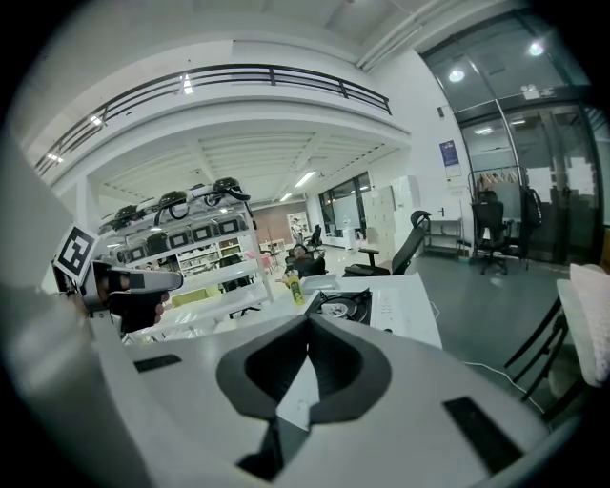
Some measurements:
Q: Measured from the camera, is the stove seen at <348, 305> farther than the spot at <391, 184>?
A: No.
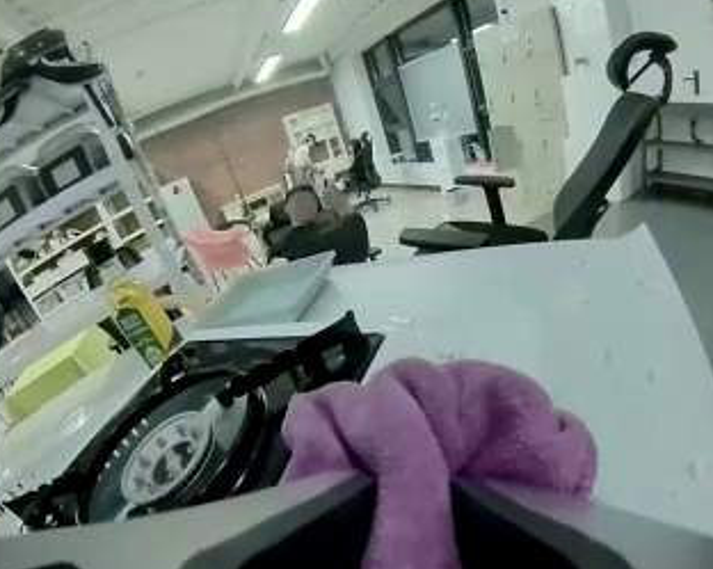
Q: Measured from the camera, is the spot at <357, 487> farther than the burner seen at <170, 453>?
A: No.
